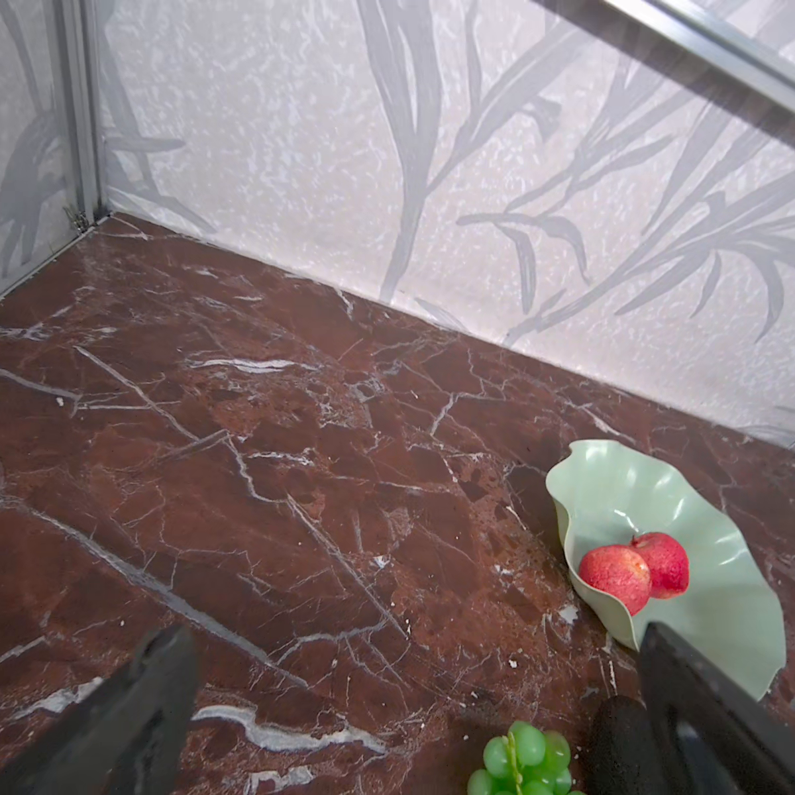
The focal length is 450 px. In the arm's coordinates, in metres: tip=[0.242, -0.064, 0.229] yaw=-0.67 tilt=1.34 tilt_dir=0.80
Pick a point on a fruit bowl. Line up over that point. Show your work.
Fruit bowl: pixel (619, 495)
Spot straight below the gripper: below the image
Error right in the image ≈ 0.315 m
Error up in the image ≈ 0.257 m
Image right, in the arm's axes = (cos(yaw), sin(yaw)) = (cos(-0.67), sin(-0.67)) = (0.784, -0.621)
Image up, in the arm's axes = (-sin(yaw), cos(yaw)) = (0.621, 0.784)
Move = error right · image right + error up · image up = 0.315 · (0.784, -0.621) + 0.257 · (0.621, 0.784) = (0.407, 0.006) m
Target = tip + move = (0.242, -0.064) + (0.407, 0.006) = (0.649, -0.058) m
Length of the move = √(0.407² + 0.006²) = 0.407 m
Lined up to begin with (within 0.02 m)? 0.407 ≥ 0.02, so no
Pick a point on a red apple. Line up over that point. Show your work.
Red apple: pixel (614, 570)
Spot straight below the gripper: below the image
Error right in the image ≈ 0.252 m
Error up in the image ≈ 0.155 m
Image right, in the arm's axes = (cos(yaw), sin(yaw)) = (cos(-0.67), sin(-0.67)) = (0.784, -0.621)
Image up, in the arm's axes = (-sin(yaw), cos(yaw)) = (0.621, 0.784)
Move = error right · image right + error up · image up = 0.252 · (0.784, -0.621) + 0.155 · (0.621, 0.784) = (0.294, -0.035) m
Target = tip + move = (0.242, -0.064) + (0.294, -0.035) = (0.536, -0.099) m
Length of the move = √(0.294² + (-0.035)²) = 0.296 m
Lined up to begin with (within 0.02 m)? 0.296 ≥ 0.02, so no
